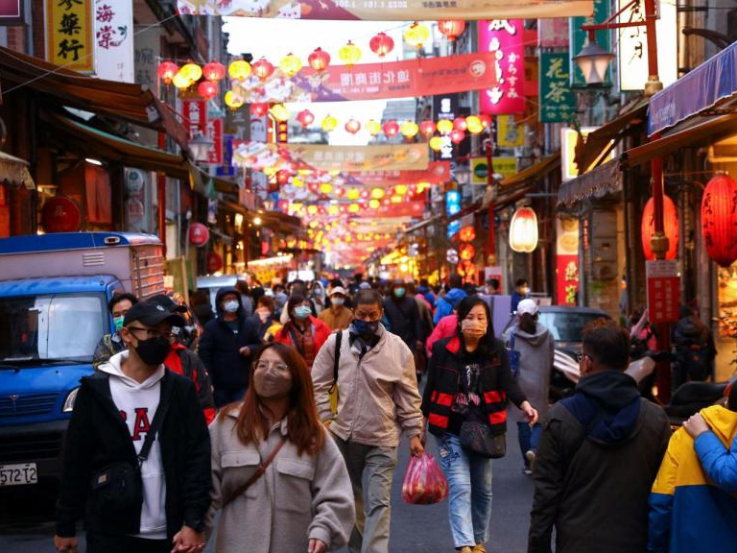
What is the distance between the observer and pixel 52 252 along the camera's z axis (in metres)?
12.9

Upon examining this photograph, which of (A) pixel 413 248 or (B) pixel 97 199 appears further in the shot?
(A) pixel 413 248

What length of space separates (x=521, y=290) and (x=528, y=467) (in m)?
10.1

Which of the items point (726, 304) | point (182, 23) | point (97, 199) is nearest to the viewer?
point (726, 304)

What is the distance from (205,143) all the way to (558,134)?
12097 mm

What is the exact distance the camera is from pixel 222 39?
64.1 m

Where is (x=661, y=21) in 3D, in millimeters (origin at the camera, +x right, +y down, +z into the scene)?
(5024, -4367, 20292)

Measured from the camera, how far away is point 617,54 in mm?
22084

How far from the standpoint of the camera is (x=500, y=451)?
8.58 meters

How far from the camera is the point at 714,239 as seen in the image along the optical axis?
15.0 metres

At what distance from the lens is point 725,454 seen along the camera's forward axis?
5.12 metres

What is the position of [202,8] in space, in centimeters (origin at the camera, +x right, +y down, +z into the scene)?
(-227, -365, 1630)

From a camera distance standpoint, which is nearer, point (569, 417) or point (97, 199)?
point (569, 417)

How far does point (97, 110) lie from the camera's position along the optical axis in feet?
62.0

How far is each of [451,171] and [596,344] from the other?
46.9 metres

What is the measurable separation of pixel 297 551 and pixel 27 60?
42.1 ft

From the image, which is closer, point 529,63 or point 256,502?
point 256,502

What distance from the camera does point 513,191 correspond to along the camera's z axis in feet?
120

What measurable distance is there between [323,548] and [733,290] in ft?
53.4

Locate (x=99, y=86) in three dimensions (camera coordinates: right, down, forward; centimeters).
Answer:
(-370, -260, 1648)

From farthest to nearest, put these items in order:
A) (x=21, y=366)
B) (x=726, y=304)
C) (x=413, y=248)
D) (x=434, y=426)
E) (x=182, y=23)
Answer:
(x=413, y=248) → (x=182, y=23) → (x=726, y=304) → (x=21, y=366) → (x=434, y=426)

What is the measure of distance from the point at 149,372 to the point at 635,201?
2007 centimetres

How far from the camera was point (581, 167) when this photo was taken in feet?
59.5
